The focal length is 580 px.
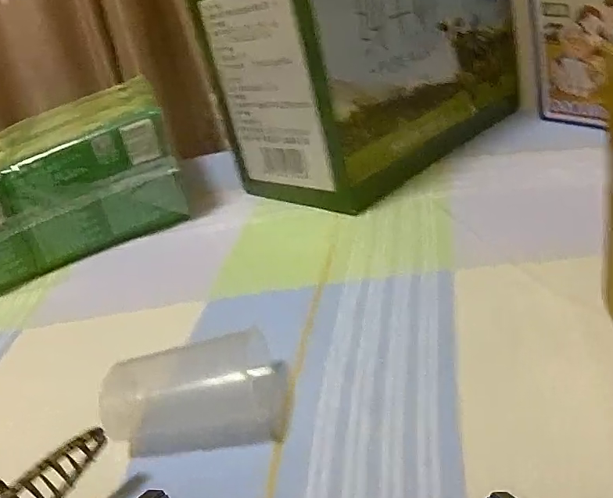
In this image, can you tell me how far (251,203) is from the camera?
458 mm

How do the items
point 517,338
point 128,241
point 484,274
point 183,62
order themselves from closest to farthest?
1. point 517,338
2. point 484,274
3. point 128,241
4. point 183,62

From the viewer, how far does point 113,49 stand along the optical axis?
1314mm

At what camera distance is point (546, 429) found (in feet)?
0.67

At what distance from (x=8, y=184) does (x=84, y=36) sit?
1093mm

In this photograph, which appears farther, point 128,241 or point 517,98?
point 517,98

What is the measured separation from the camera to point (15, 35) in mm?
1306

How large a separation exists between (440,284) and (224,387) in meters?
0.14

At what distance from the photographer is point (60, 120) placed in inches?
19.73

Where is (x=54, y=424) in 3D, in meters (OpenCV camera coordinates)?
(-0.133, 0.086, 0.276)

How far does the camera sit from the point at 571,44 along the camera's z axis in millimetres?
447

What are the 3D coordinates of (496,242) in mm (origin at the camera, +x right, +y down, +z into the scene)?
(111, -6, 333)

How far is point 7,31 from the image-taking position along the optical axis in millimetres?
1301

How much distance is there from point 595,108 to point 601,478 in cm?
37.7

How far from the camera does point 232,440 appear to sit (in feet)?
0.78

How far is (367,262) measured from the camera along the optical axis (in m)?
0.34

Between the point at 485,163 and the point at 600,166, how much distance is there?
0.09 m

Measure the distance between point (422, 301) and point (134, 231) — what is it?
0.25m

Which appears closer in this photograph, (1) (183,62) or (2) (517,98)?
(2) (517,98)

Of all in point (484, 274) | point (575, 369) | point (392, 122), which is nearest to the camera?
point (575, 369)

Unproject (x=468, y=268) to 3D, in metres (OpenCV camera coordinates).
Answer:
(0.089, 0.009, 0.315)

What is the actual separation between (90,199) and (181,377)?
0.23m

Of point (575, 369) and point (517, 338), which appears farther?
point (517, 338)
